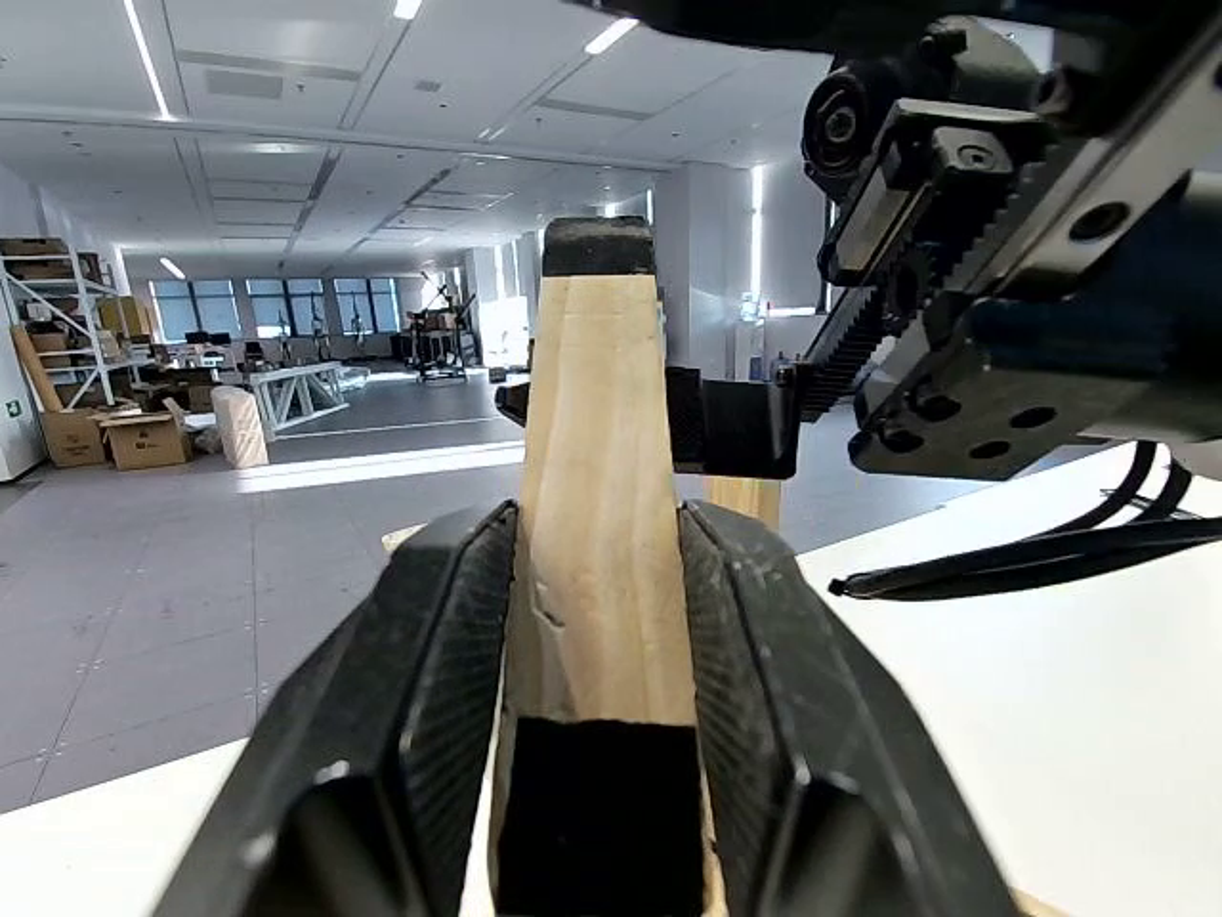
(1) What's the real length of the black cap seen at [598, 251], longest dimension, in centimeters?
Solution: Roughly 2.4 cm at its longest.
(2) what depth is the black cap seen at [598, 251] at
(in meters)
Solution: Close to 0.126 m.
